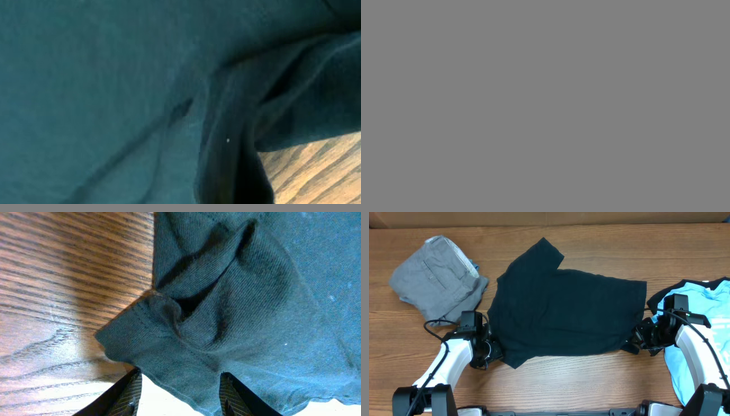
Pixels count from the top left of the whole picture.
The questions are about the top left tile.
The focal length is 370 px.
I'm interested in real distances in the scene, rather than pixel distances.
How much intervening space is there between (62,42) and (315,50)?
12.0cm

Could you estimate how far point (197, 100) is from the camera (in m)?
0.168

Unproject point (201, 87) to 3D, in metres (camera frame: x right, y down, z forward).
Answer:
(0.010, -0.006, 0.162)

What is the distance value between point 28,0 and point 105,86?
0.168ft

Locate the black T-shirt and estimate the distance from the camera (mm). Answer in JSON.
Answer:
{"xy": [45, 69], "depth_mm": 202}

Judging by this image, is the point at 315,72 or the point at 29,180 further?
the point at 29,180

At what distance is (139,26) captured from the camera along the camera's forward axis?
15.7 centimetres

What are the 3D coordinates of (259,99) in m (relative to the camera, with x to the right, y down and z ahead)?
(0.031, -0.001, 0.140)

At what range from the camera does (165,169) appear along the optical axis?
0.684 feet

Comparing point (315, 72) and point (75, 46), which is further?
point (75, 46)

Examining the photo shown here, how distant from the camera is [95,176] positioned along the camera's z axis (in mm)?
245

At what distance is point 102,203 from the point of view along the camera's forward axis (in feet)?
0.849

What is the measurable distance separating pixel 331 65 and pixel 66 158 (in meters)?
0.182

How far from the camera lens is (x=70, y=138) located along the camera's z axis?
23.3 cm

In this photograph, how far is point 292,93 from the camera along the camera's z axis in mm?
136

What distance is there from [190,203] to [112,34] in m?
0.109

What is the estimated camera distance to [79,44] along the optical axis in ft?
0.591

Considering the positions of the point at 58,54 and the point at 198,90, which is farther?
the point at 58,54
